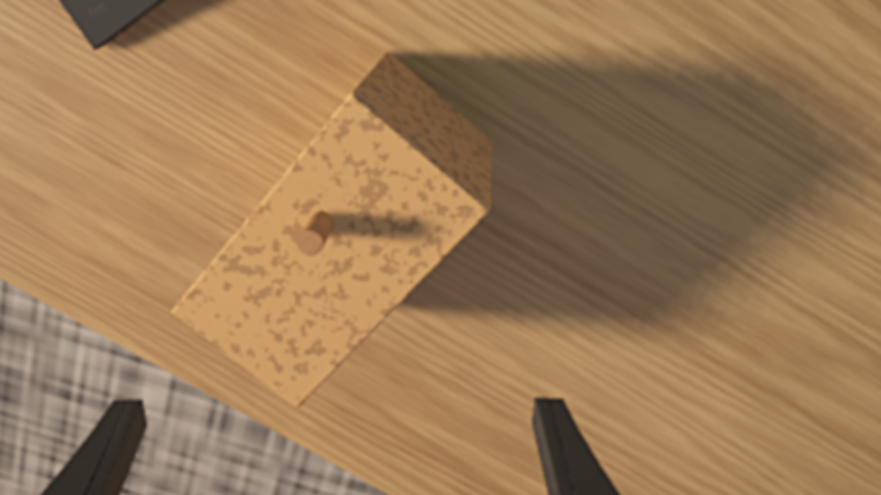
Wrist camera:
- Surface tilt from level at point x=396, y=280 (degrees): 0
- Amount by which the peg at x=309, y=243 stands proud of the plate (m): 0.012
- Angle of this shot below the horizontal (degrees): 67
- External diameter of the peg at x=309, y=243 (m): 0.006
